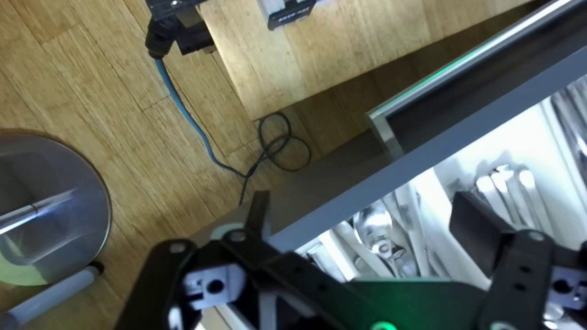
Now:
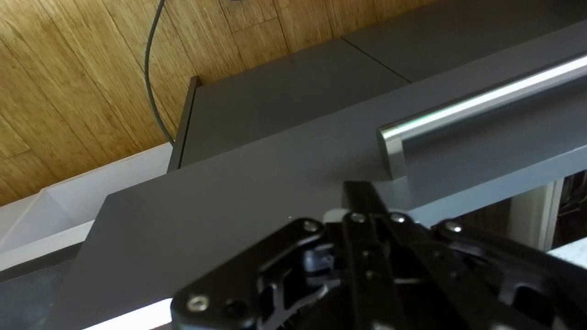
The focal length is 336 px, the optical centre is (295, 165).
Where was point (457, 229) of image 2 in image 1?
on the gripper
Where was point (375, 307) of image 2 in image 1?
on the gripper
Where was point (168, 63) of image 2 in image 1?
hidden
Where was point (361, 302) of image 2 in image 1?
on the gripper
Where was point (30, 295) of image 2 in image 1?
out of view
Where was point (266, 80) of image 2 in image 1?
hidden
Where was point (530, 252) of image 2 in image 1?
on the gripper
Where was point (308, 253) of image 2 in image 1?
on the gripper
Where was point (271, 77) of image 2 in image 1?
hidden
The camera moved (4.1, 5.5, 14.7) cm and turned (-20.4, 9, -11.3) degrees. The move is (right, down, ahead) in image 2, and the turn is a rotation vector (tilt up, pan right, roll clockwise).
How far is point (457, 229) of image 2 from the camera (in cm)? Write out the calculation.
Same point in image 1: it moves with the camera, so can't triangulate
Estimated depth ≈ 11.7 cm
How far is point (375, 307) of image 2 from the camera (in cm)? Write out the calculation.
Same point in image 1: it moves with the camera, so can't triangulate
Estimated depth ≈ 7.4 cm
